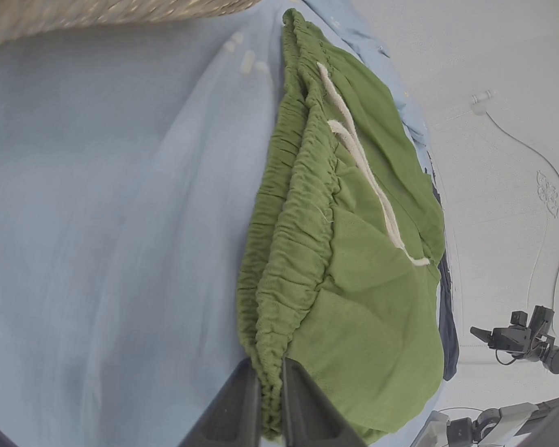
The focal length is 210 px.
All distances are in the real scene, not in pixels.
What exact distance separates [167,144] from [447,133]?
58.16 inches

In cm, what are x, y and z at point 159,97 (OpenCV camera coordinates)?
(-5.4, -6.0, 8.2)

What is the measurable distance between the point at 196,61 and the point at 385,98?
0.188 meters

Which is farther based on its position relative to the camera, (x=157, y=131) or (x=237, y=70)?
(x=237, y=70)

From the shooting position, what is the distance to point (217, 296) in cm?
8.1

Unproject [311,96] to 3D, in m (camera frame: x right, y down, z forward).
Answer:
(0.022, -0.087, 0.134)

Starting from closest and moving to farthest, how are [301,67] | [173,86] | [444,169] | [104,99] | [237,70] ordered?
1. [104,99]
2. [173,86]
3. [237,70]
4. [301,67]
5. [444,169]

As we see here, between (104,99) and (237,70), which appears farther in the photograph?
(237,70)

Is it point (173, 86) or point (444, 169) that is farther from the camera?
point (444, 169)

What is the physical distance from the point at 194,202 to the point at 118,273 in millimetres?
41

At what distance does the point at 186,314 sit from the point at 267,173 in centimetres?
7.9

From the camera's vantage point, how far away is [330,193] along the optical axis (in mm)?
119

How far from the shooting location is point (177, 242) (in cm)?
7.5

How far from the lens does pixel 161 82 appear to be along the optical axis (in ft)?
0.277

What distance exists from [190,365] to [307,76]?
0.186m

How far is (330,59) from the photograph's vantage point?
0.542ft

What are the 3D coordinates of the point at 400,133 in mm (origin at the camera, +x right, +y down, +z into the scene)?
(128, -98, 203)

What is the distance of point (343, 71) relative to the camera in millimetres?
168

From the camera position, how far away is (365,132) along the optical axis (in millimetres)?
173

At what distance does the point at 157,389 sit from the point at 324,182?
0.406ft

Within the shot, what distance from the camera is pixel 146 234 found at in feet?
0.220

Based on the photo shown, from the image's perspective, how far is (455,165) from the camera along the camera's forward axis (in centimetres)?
93.0

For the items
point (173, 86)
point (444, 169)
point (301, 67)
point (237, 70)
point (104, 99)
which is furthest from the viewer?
point (444, 169)
